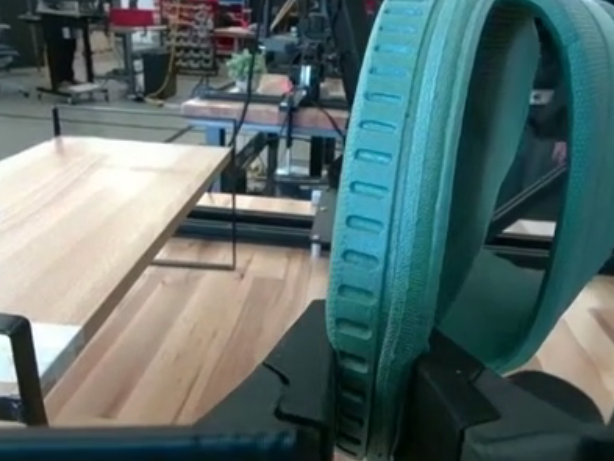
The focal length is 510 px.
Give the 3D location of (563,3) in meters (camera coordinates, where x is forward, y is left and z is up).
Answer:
(0.089, -0.046, 0.040)

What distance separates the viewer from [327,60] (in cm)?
165.9

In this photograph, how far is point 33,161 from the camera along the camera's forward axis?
0.47m

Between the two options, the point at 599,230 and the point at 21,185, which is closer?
the point at 599,230

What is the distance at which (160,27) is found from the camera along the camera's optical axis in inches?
173.48

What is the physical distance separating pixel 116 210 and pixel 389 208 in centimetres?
32.9

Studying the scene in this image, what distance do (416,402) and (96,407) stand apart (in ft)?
1.23

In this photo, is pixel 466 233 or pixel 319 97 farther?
pixel 319 97

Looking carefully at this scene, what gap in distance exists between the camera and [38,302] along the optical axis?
25.1cm

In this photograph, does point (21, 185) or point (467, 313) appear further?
point (21, 185)

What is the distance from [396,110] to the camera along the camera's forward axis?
7.9 centimetres

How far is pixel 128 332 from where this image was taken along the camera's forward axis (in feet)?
1.58

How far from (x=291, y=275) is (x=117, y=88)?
4529 mm

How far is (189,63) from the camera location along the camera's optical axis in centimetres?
449.3

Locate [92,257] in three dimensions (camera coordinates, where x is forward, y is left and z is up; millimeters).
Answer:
(299, 125, -16)

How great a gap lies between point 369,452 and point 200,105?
1.71 meters

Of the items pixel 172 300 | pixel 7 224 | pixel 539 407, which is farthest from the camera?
pixel 172 300

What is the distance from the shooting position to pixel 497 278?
13.0 cm

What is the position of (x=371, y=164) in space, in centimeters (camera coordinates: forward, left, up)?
(8.0, -1.0, 1.0)

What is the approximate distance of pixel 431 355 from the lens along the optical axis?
0.258 ft

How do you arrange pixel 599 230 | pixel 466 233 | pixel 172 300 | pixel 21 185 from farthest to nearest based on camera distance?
pixel 172 300 > pixel 21 185 > pixel 466 233 > pixel 599 230

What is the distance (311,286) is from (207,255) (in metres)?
0.15
